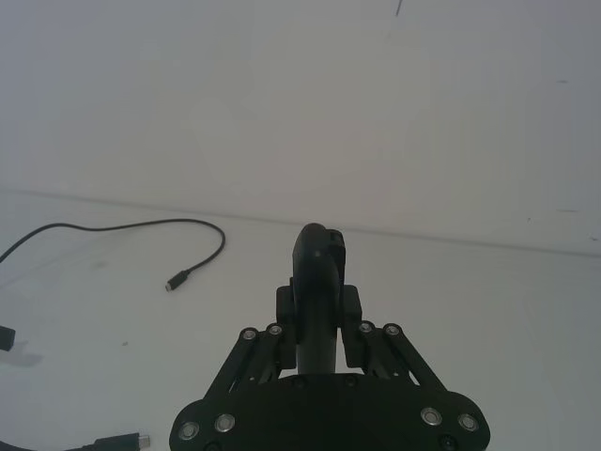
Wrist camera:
**Question:** farther from camera: pixel 256,225 or pixel 187,258?
**Answer:** pixel 256,225

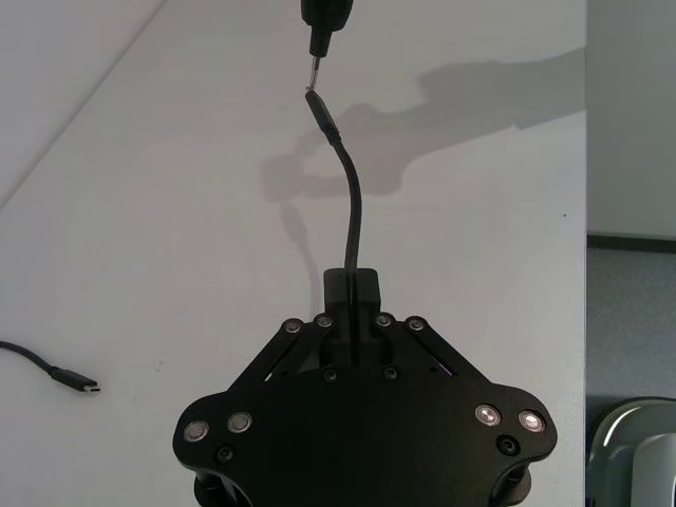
**Question:** farther from camera: pixel 339,432 or pixel 340,315?
**Answer:** pixel 340,315

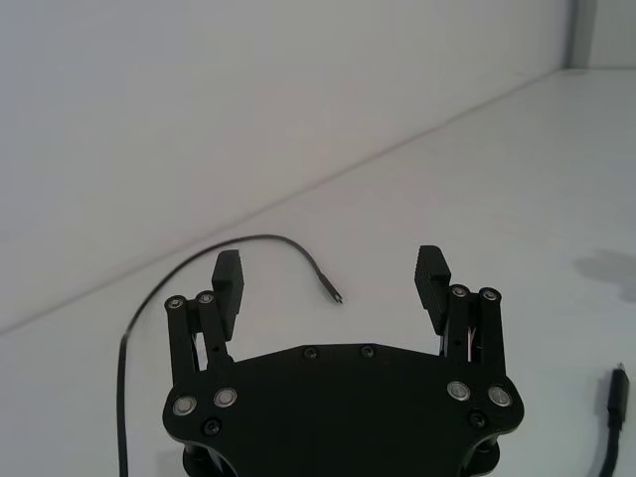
**Question:** farther from camera: pixel 375,428 or pixel 249,216?
**Answer:** pixel 249,216

